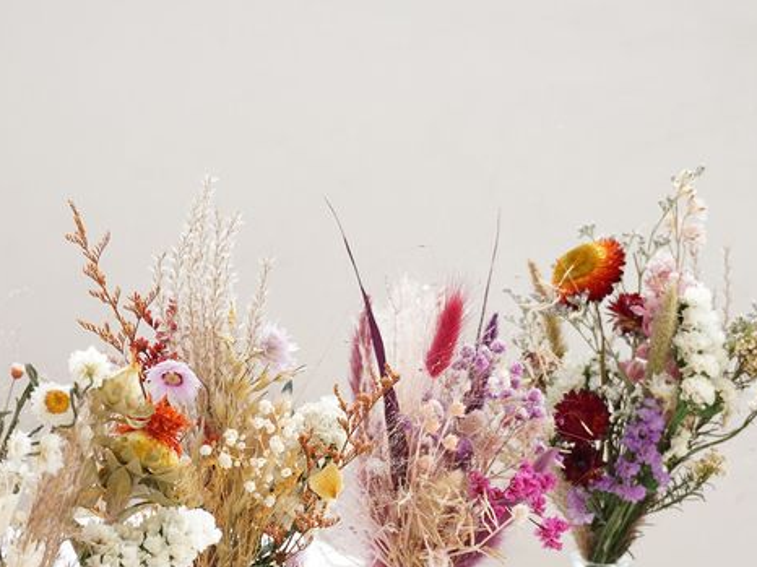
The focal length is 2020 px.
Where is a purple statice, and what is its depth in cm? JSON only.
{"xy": [637, 455], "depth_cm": 119.9}
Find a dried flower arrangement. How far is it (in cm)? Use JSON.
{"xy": [637, 444], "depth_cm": 119.0}
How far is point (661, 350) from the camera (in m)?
1.186
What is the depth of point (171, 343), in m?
0.992
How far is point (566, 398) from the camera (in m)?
1.211
